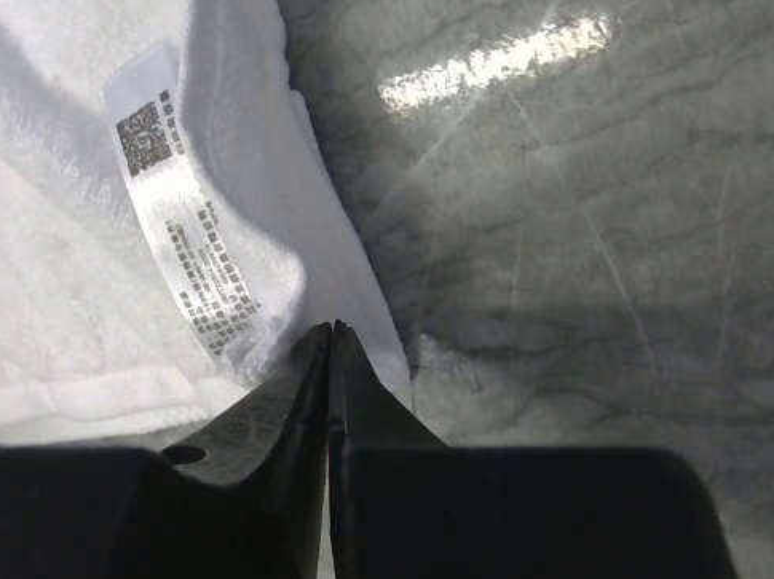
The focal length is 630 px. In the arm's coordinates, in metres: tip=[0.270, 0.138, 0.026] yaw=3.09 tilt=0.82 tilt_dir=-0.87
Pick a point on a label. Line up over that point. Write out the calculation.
Label: at (184, 232)
Where the gripper would land: (376, 318)
Gap right in the picture ≈ -0.038 m
Gap up in the picture ≈ 0.023 m
Picture right, in the arm's axes = (cos(yaw), sin(yaw)) = (cos(3.09), sin(3.09)) = (-0.999, 0.052)
Picture up, in the arm's axes = (-sin(yaw), cos(yaw)) = (-0.052, -0.999)
Move = gap right · picture right + gap up · picture up = -0.038 · (-0.999, 0.052) + 0.023 · (-0.052, -0.999) = (0.037, -0.025) m
New position = tip + move = (0.270, 0.138) + (0.037, -0.025) = (0.307, 0.113) m
Distance to move = √(0.037² + (-0.025)²) = 0.045 m
Already lined up (within 0.02 m)? 0.045 ≥ 0.02, so no
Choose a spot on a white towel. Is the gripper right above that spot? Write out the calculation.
White towel: at (7, 311)
Where the gripper would land: (376, 318)
Gap right in the picture ≈ -0.163 m
Gap up in the picture ≈ -0.030 m
Picture right, in the arm's axes = (cos(yaw), sin(yaw)) = (cos(3.09), sin(3.09)) = (-0.999, 0.052)
Picture up, in the arm's axes = (-sin(yaw), cos(yaw)) = (-0.052, -0.999)
Move = gap right · picture right + gap up · picture up = -0.163 · (-0.999, 0.052) + (-0.030) · (-0.052, -0.999) = (0.164, 0.021) m
New position = tip + move = (0.270, 0.138) + (0.164, 0.021) = (0.434, 0.159) m
Distance to move = √(0.164² + 0.021²) = 0.165 m
Lined up (within 0.02 m)? 0.165 ≥ 0.02, so no
